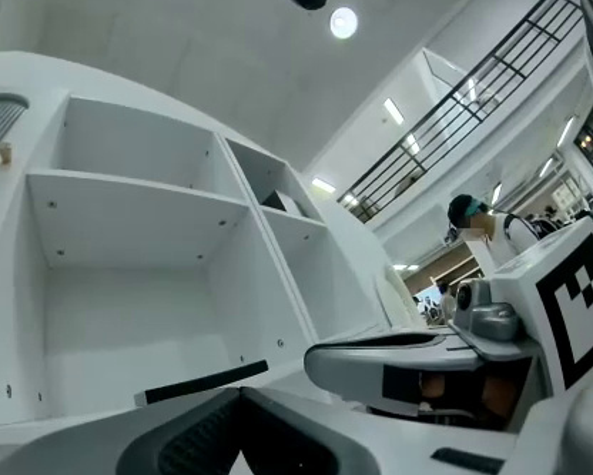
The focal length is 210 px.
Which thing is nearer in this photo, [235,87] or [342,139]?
[235,87]

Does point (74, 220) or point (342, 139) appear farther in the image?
point (342, 139)

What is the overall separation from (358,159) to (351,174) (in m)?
0.372

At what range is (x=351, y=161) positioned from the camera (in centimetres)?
488.5

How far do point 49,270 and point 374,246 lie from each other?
2.090 meters

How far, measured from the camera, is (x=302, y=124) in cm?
418.7

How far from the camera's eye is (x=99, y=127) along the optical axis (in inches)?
15.12

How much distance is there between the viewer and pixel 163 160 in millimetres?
555

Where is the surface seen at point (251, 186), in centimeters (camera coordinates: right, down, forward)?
(-16.0, -19.4, 79.9)

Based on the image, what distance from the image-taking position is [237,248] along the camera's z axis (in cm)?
46.4

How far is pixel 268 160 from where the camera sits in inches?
29.74

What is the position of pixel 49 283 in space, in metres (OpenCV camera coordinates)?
(-0.473, 0.063, 0.242)

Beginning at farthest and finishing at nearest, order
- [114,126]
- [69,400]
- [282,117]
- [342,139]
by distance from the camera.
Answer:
[342,139], [282,117], [114,126], [69,400]

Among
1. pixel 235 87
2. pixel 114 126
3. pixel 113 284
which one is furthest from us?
pixel 235 87

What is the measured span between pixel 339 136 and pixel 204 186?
173.90 inches

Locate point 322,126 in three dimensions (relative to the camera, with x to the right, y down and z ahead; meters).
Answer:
(0.580, -2.210, 4.342)

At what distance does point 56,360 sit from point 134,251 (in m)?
0.265

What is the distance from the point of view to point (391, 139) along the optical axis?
15.338ft

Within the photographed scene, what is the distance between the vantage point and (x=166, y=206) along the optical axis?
0.336 metres

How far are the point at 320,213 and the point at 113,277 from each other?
1.941 feet

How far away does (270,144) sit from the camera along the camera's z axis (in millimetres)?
4294

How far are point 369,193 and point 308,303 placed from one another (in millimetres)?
4242

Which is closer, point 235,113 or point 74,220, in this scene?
point 74,220
